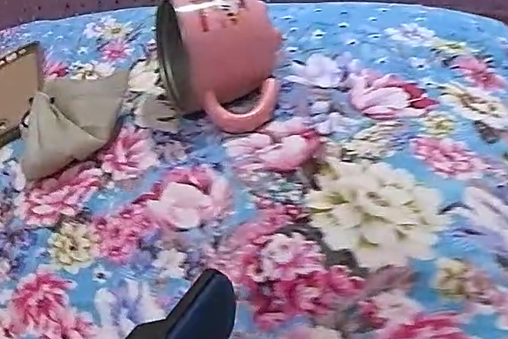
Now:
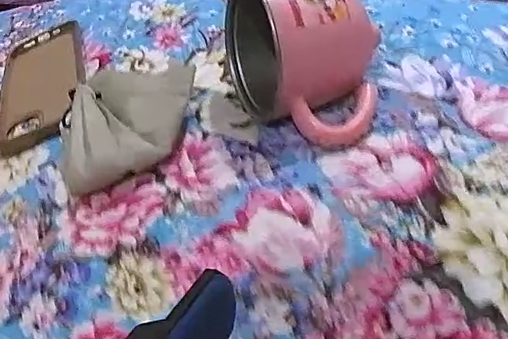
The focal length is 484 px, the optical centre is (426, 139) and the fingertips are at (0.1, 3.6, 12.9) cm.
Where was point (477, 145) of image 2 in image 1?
[359, 124]
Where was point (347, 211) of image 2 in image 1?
[241, 181]
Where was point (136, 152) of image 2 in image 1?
[79, 142]
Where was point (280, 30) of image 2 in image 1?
[188, 35]
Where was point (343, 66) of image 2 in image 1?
[247, 64]
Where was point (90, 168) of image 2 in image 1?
[42, 157]
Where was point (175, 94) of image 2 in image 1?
[114, 95]
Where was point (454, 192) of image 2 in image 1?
[329, 162]
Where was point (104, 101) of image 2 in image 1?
[56, 104]
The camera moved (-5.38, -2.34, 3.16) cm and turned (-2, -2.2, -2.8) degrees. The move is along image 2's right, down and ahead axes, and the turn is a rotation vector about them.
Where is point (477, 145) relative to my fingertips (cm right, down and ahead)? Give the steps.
Match in image 1: (359, 124)
Lens distortion: small
Without the rotation = (359, 124) rotated by (2, 2.2, 2.8) degrees = (379, 104)
Shift in x = 379 − 477 = -98 px
Pixels from centre = 379 − 426 = -47 px
Depth = (focal length × move right − pixels from centre × move ahead) ÷ shift = (484 × (-5.38) − (-47) × 3.16) ÷ (-98) = (-2603.92 − (-148.52)) ÷ (-98) = -2455.4 ÷ (-98) = 25.1 cm
Right of the camera = (x − centre x) × depth ÷ focal length = (477 − 426) × 25.1 ÷ 484 = 2.6 cm
Down from the camera = (y − centre y) × depth ÷ focal length = (145 − 139) × 25.1 ÷ 484 = 0.3 cm
From the fingertips = (right, down, depth) − fingertips = (2.6, 0.3, 25.1) − (0.1, 3.6, 12.9) = (2.5, -3.3, 12.2) cm
Between the fingers? no
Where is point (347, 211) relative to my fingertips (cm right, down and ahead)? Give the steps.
Match in image 1: (241, 181)
Lens distortion: too large to triangulate
Depth ≈ 21.4 cm
Right of the camera = (x − centre x) × depth ÷ focal length = (347 − 426) × 21.4 ÷ 484 = -3.5 cm
Down from the camera = (y − centre y) × depth ÷ focal length = (211 − 139) × 21.4 ÷ 484 = 3.2 cm
From the fingertips = (right, down, depth) − fingertips = (-3.5, 3.2, 21.4) − (0.1, 3.6, 12.9) = (-3.6, -0.4, 8.5) cm
Between the fingers? no
